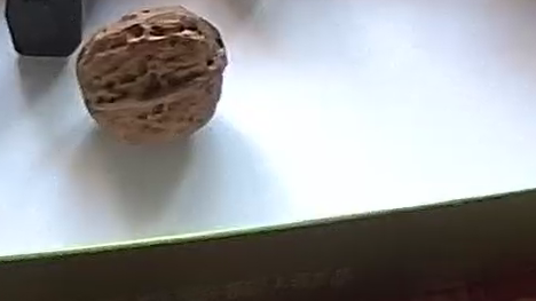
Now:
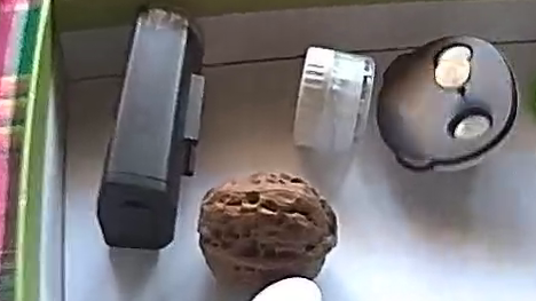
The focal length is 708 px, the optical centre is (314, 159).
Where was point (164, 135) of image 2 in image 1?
out of view
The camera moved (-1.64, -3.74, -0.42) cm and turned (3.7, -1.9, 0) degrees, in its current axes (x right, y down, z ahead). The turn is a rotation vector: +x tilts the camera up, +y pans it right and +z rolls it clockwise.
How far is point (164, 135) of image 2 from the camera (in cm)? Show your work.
Same point in image 1: out of view, so can't triangulate
Estimated depth ≈ 16.7 cm
